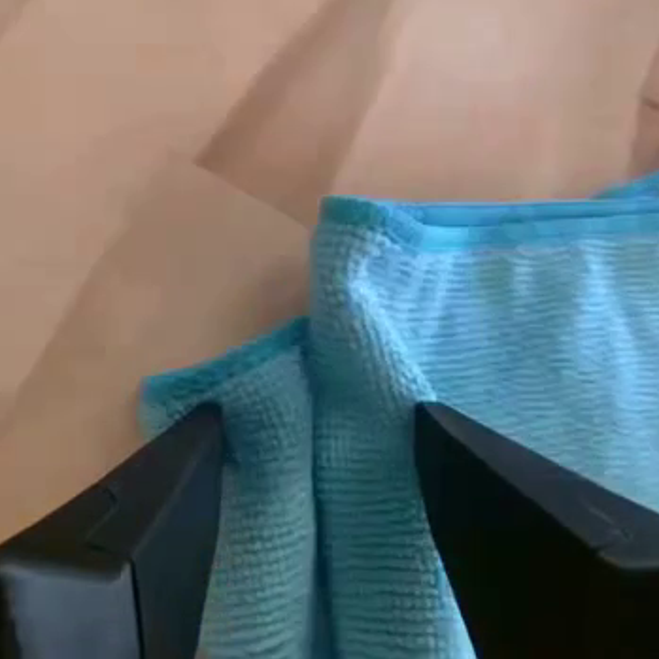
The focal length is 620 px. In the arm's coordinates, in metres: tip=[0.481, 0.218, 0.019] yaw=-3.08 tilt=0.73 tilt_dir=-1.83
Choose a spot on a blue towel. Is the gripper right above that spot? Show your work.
Blue towel: at (627, 323)
Where the gripper would land: (314, 434)
Error right in the image ≈ 0.082 m
Error up in the image ≈ 0.031 m
Image right, in the arm's axes = (cos(yaw), sin(yaw)) = (cos(-3.08), sin(-3.08)) = (-0.998, -0.062)
Image up, in the arm's axes = (-sin(yaw), cos(yaw)) = (0.062, -0.998)
Move = error right * image right + error up * image up = 0.082 * (-0.998, -0.062) + 0.031 * (0.062, -0.998) = (-0.080, -0.036) m
Goal = tip + move = (0.481, 0.218) + (-0.080, -0.036) = (0.401, 0.182) m
Distance to move = sqrt((-0.080)^2 + (-0.036)^2) = 0.088 m
Lined up (within 0.02 m)? 0.088 >= 0.02, so no
